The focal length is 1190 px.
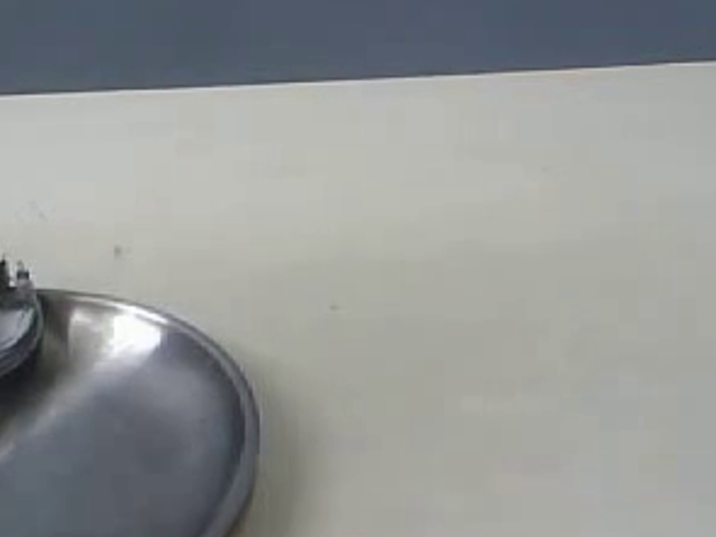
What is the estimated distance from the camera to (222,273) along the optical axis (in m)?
0.514

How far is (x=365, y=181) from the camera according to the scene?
581 millimetres

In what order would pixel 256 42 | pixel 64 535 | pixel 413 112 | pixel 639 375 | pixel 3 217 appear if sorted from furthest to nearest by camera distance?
pixel 256 42, pixel 413 112, pixel 3 217, pixel 639 375, pixel 64 535

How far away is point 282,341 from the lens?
47.1 centimetres

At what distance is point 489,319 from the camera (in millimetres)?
478

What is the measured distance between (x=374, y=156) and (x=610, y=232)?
13.3 cm

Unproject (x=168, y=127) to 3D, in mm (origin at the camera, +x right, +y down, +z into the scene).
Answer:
(-99, -74, 638)

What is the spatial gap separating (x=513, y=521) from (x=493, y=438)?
41mm

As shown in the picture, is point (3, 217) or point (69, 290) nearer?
point (69, 290)

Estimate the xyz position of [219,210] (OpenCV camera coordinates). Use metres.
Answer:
(-0.064, -0.027, 0.561)

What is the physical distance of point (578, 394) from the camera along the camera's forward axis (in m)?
0.434

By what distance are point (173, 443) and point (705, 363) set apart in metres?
0.200

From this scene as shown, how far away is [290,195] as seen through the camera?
57.2 cm

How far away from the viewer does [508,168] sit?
586 millimetres

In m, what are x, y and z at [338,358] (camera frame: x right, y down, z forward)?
(-0.007, 0.035, 0.460)

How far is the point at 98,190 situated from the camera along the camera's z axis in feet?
1.906

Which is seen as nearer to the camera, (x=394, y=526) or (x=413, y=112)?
(x=394, y=526)

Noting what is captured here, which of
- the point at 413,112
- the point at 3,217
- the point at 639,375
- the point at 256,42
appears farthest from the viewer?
the point at 256,42

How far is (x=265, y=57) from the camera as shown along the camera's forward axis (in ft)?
3.012

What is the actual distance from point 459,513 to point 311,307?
0.134 metres

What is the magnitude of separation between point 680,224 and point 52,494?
0.298 meters

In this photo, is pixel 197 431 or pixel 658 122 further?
pixel 658 122

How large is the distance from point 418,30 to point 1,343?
1.847ft
